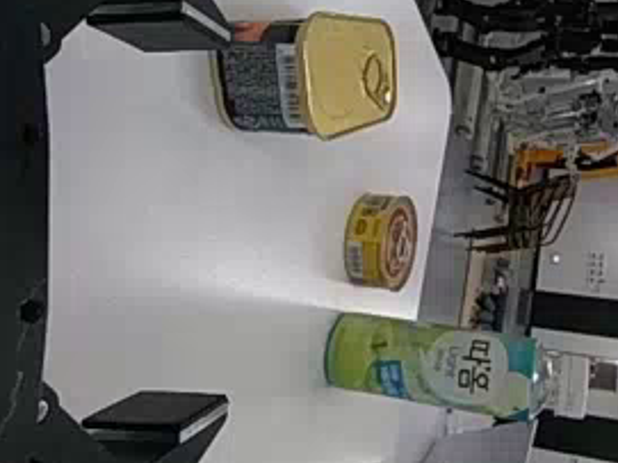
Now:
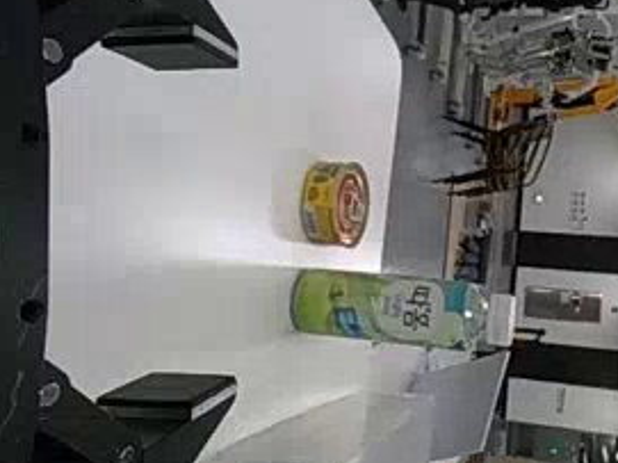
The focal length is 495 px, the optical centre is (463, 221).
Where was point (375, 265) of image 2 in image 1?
[413, 314]
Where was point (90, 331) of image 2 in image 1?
[91, 373]
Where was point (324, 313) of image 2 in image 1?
[364, 366]
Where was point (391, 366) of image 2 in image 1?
[409, 427]
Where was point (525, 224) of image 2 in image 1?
[541, 284]
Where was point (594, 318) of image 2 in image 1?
[609, 386]
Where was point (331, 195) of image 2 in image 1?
[380, 229]
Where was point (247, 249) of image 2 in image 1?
[285, 284]
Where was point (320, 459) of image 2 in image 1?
out of view
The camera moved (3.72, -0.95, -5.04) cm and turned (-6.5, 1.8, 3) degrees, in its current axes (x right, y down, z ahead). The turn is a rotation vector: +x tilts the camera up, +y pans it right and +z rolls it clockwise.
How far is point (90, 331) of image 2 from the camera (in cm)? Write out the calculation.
In image 1: (91, 373)
Lens distortion: small
Without the rotation = (91, 373) rotated by (6.5, -1.8, -3) degrees = (85, 336)
Disparity in x = 85 - 90 = -5 px, too small to triangulate
Depth ≈ 23.1 cm
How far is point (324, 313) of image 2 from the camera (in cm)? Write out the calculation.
In image 1: (364, 366)
Lens distortion: small
Without the rotation = (364, 366) rotated by (6.5, -1.8, -3) degrees = (357, 313)
Disparity in x = 357 - 324 = 33 px
Pixels from centre = 357 - 463 = -106 px
Depth = (focal length × move right - pixels from centre × move ahead) / disparity = (495 × 3.72 - (-106) × (-5.04)) / 33 = (1841.4 - 534.24) / 33 = 1307.16 / 33 = 39.6 cm
